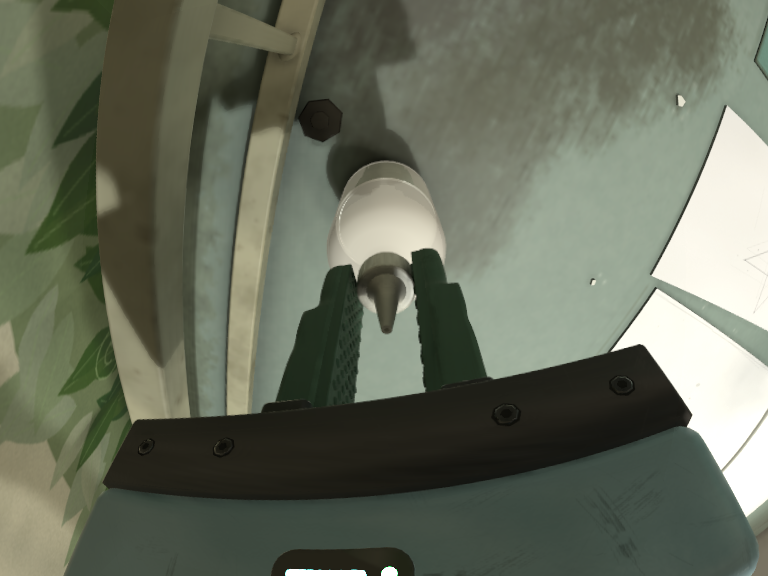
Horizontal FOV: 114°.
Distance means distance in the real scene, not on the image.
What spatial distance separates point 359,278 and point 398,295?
0.016 meters

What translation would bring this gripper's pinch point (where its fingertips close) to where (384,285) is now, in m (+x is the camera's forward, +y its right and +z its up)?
(-0.014, -0.001, -0.003)

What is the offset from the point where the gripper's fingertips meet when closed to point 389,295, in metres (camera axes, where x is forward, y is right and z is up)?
(-0.018, 0.001, -0.006)

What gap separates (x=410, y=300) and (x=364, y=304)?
18mm

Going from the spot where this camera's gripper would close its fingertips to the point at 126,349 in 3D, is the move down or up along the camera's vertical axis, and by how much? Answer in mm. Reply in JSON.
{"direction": "down", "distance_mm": 22}

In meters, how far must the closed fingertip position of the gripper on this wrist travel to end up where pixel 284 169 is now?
0.121

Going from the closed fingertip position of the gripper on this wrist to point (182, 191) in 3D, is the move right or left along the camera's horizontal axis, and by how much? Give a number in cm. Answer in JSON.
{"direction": "left", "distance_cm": 5.4}

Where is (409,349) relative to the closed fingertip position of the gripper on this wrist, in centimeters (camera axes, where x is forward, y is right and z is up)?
(14.6, 1.9, -5.2)

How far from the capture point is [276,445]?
0.062 m

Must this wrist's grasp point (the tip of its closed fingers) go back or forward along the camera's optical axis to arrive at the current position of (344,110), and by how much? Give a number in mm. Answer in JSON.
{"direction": "forward", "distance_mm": 57}

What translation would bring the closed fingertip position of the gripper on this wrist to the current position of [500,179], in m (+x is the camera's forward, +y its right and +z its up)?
(0.078, 0.073, 0.065)

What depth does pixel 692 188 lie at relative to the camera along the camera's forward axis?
22.4cm

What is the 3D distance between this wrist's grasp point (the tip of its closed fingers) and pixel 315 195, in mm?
110

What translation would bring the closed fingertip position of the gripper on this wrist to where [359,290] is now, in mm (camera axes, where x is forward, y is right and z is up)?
(-9, -10, -5)

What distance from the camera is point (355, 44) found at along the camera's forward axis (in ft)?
0.623

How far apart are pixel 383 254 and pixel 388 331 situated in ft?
0.116

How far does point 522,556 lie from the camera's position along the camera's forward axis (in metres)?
0.036

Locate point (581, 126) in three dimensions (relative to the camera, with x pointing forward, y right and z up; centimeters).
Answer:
(21.0, 12.7, 10.4)

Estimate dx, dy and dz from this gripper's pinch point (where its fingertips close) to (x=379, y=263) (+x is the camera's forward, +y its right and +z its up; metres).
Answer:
(-0.013, -0.003, 0.005)

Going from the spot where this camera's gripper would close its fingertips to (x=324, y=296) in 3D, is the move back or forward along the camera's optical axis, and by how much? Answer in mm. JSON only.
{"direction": "back", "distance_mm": 22}
